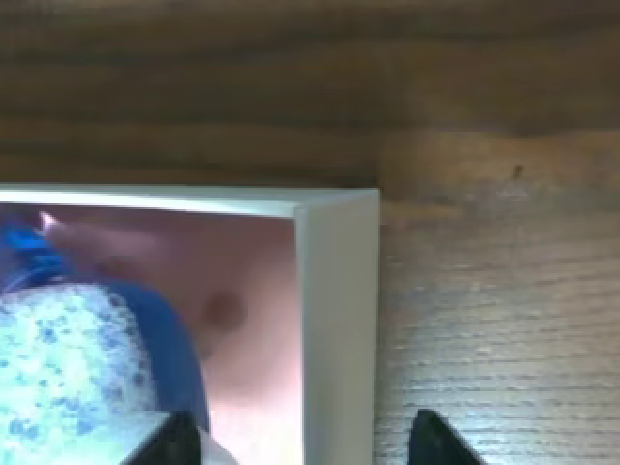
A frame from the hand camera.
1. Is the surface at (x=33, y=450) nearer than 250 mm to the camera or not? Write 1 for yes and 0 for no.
1
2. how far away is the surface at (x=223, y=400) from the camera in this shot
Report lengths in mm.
195
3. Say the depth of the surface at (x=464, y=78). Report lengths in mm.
173
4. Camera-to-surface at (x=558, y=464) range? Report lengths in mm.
175
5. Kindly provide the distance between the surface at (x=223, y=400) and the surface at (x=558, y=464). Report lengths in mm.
99
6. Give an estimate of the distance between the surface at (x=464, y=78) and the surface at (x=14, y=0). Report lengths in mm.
145
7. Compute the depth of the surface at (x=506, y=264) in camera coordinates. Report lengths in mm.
174
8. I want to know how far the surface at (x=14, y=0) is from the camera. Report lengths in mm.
202
